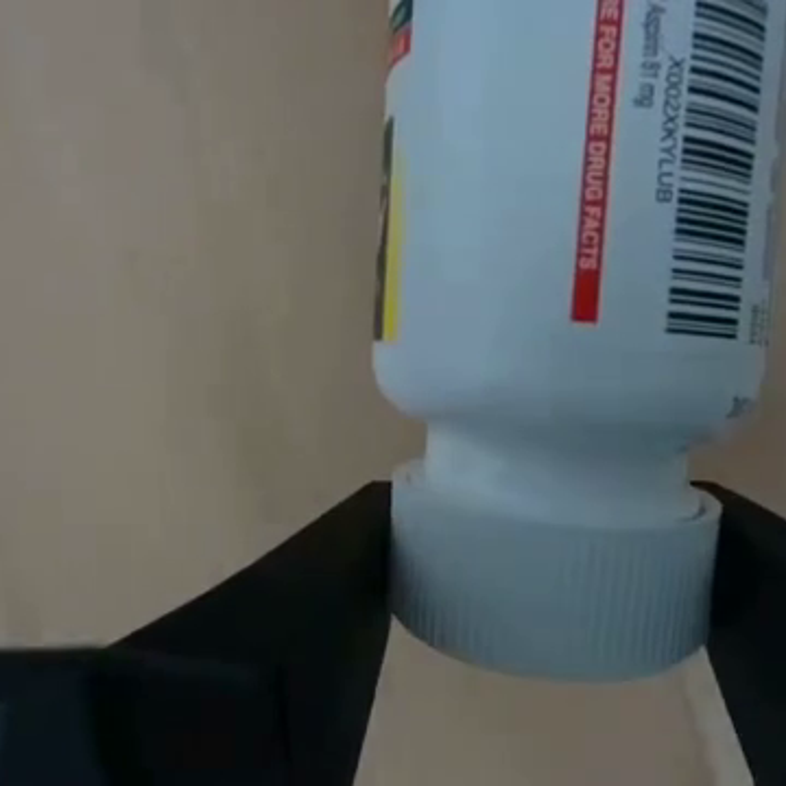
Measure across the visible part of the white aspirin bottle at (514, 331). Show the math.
True size ≈ 4.6 cm
Endpoints: (377, 324), (765, 344)
Apparent size = √((765 − 377)² + (344 − 324)²) = 389 px
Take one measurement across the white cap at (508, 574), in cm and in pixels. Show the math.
True size ≈ 3.9 cm
Endpoints: (395, 564), (708, 593)
Apparent size = √((708 − 395)² + (593 − 564)²) = 314 px
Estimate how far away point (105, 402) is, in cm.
14.2
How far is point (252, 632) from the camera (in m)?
0.06
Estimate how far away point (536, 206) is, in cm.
7.5
